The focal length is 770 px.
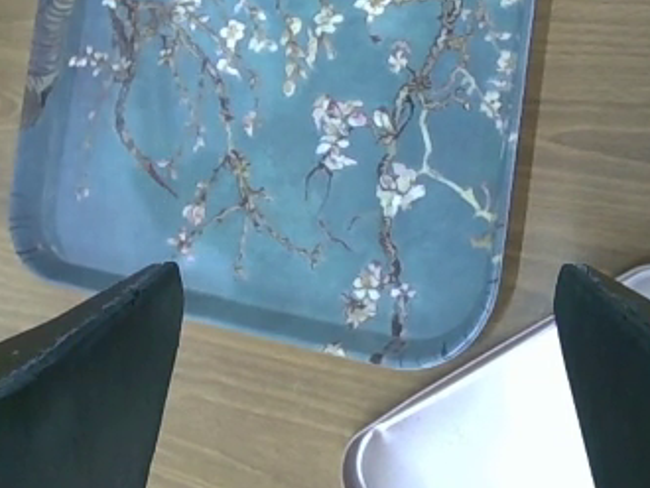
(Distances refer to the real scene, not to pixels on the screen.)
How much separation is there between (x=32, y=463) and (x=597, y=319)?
0.09 metres

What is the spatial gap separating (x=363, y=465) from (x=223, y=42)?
227mm

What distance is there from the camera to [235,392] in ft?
1.35

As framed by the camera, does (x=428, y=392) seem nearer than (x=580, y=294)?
No

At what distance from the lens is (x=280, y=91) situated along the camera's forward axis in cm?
39.1

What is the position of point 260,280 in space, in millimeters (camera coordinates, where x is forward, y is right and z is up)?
(398, -32, -18)

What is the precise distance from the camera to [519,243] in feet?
1.09

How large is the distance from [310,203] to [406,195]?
0.05 m

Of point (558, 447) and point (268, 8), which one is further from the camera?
point (268, 8)

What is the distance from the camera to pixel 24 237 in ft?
1.55

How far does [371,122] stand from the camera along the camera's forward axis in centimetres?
36.6

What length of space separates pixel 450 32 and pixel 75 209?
0.822ft

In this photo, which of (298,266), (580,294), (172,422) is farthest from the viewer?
(172,422)

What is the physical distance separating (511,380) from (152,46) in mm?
268

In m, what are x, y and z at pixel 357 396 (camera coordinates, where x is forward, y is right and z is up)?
(0.375, 0.016, -0.072)

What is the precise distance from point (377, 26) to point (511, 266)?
13.1 cm

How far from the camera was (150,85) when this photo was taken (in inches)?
17.16

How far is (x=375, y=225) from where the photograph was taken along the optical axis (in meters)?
0.36

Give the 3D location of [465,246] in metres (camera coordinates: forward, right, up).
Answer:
(0.343, 0.063, -0.001)

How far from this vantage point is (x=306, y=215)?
15.11 inches

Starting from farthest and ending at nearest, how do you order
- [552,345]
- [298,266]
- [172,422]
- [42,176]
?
[42,176] > [172,422] > [298,266] > [552,345]

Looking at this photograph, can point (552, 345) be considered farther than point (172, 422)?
No

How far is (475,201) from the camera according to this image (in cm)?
34.1
